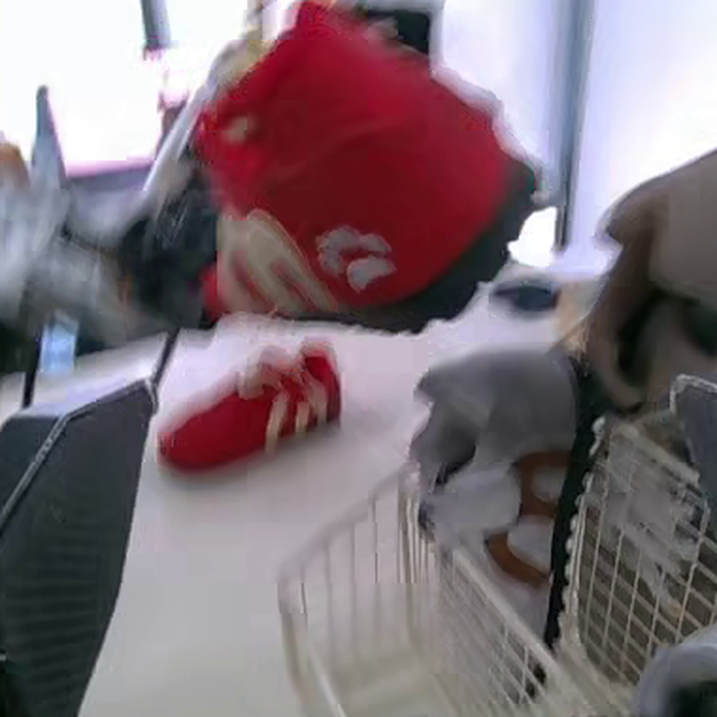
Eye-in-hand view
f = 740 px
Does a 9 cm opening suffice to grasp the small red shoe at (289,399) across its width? Yep
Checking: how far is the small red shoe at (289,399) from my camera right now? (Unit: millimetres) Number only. 605
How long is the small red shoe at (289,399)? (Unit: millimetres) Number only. 162
